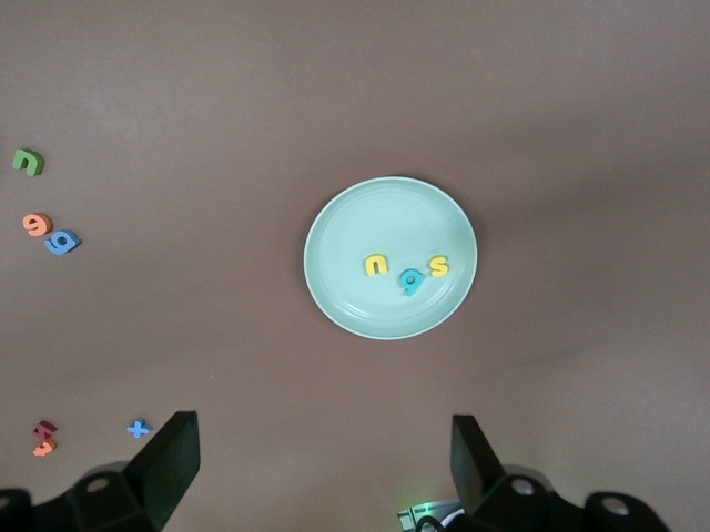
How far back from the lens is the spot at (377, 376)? 575 millimetres
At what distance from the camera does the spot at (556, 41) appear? 428 millimetres
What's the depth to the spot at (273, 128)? 458 millimetres
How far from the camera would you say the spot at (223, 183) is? 479 millimetres
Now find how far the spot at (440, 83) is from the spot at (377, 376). 366 millimetres
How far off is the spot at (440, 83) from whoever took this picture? 442 millimetres
